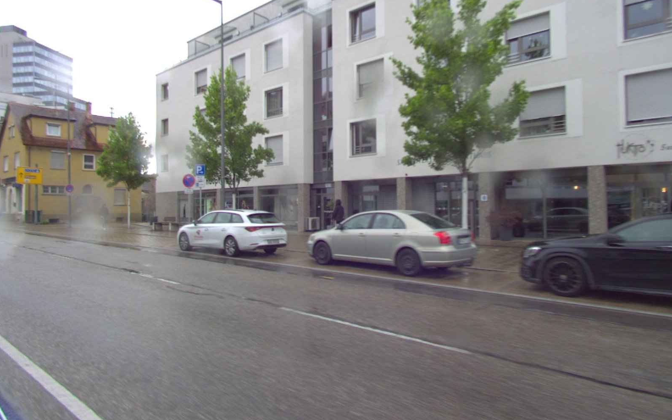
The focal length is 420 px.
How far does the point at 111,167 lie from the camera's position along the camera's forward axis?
3022 cm

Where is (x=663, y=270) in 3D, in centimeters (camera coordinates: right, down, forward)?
(495, 89, 646)

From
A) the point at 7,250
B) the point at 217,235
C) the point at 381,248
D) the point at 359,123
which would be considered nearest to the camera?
the point at 381,248

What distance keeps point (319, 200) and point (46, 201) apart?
1063 inches

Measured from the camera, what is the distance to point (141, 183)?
103 ft

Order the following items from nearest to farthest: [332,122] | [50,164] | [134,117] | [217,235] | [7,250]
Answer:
[217,235] < [7,250] < [332,122] < [134,117] < [50,164]

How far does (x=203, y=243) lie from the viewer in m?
13.9

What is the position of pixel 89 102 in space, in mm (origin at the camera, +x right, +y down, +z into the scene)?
(-25677, -10841, 43354)

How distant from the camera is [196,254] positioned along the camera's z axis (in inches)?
557

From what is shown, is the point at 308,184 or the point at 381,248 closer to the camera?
the point at 381,248

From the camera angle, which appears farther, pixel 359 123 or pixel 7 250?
pixel 359 123

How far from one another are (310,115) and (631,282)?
21029 millimetres

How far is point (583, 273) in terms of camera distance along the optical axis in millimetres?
7615

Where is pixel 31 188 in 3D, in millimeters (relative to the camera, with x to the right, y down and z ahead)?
(-26501, -1794, 36522)

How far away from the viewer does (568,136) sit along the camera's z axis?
52.8ft

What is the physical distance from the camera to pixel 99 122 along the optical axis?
44.3 metres

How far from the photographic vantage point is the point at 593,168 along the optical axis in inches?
614

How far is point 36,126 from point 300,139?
2748 centimetres

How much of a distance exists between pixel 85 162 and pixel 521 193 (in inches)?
1504

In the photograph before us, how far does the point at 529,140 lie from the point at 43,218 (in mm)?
39397

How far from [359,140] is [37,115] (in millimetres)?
34789

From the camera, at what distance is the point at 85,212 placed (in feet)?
130
